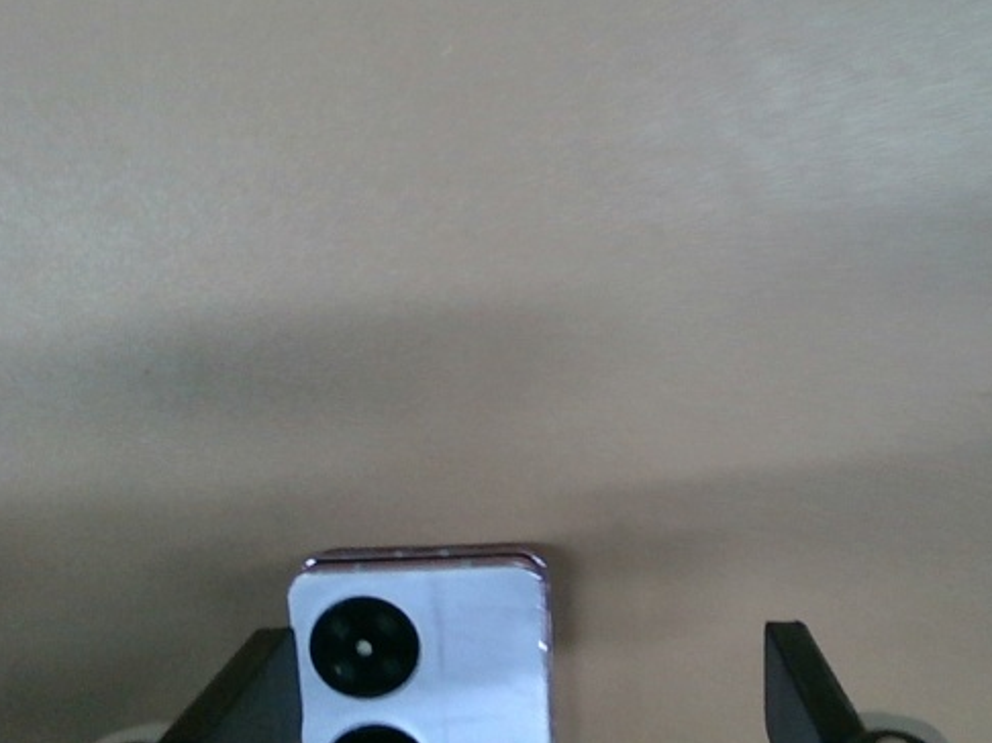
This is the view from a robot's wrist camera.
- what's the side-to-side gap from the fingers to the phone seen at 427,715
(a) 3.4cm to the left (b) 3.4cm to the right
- (a)
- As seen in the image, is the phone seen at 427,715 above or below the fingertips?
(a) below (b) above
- (a)
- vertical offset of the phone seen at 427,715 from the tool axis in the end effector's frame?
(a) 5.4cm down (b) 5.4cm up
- (a)
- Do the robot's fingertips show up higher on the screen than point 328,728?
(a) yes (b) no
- (a)
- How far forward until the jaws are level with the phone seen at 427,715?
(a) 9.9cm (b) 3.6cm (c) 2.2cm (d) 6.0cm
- (d)
